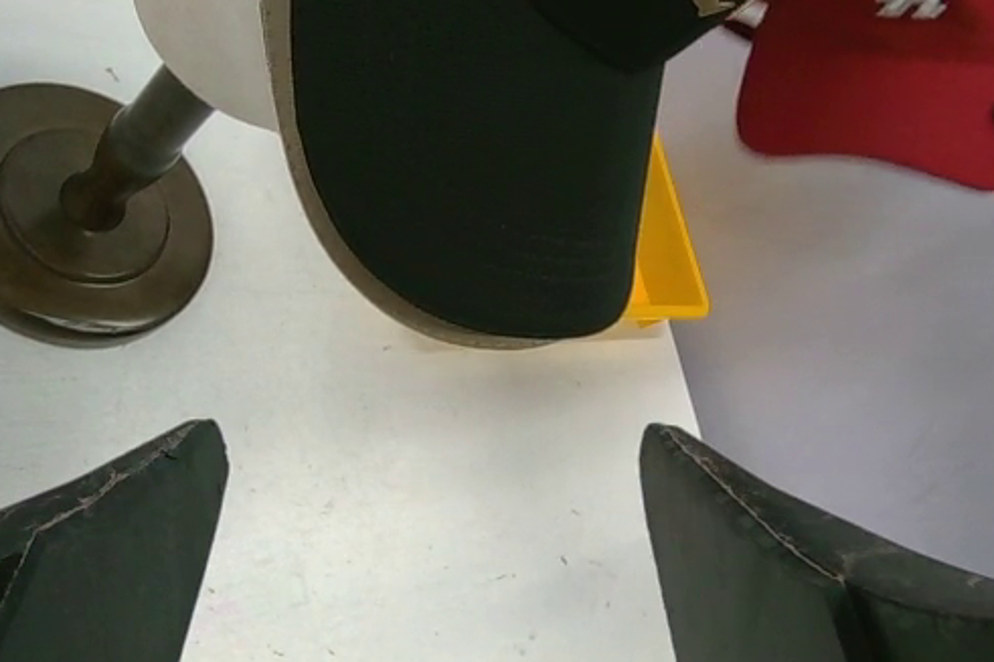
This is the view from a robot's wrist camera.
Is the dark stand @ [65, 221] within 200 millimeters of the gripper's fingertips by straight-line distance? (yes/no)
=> No
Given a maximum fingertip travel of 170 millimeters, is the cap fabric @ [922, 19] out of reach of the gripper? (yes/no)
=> Yes
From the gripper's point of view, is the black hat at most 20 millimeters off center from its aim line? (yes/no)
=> No
